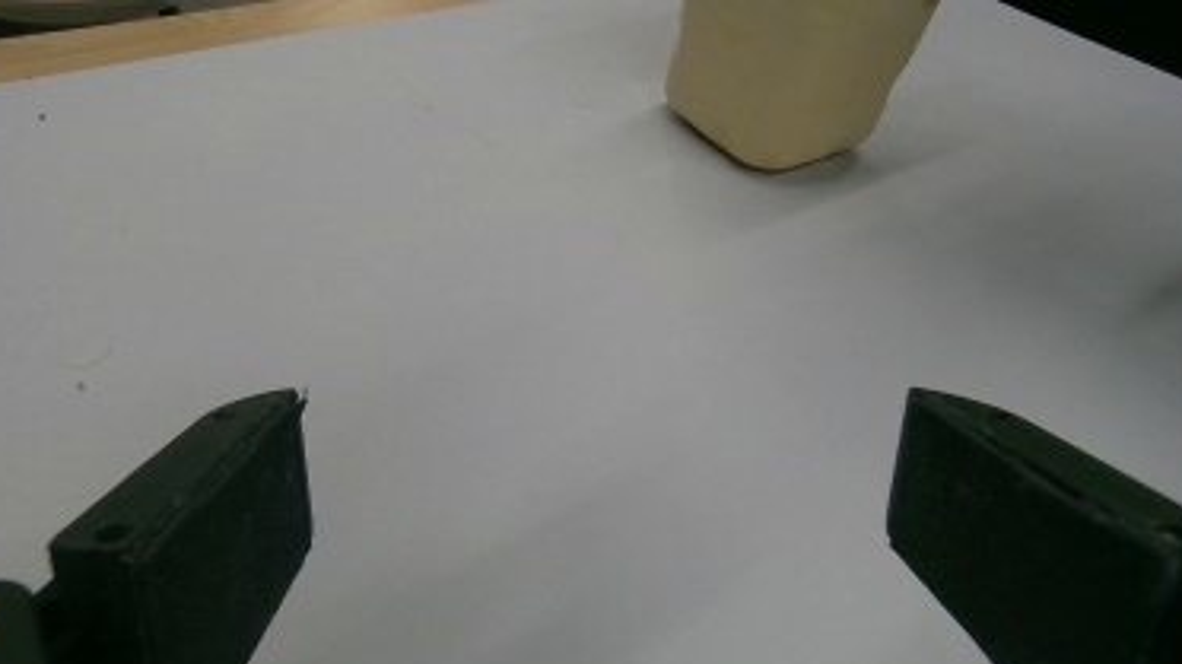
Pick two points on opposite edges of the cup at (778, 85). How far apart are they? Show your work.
Real size ~ 9.6 cm
Endpoints: (668, 85), (894, 85)
Apparent size = 894 - 668 = 226 px
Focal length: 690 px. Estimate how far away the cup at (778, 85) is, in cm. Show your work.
Distance = focal length * real size / apparent size = 690 * 9.6 / 226 = 29.3 cm
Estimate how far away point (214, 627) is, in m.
0.073
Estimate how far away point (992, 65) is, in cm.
41.6
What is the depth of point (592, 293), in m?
0.248
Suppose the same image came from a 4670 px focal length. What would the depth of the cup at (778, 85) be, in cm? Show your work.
Distance = focal length * real size / apparent size = 4670 * 9.6 / 226 = 198.4 cm
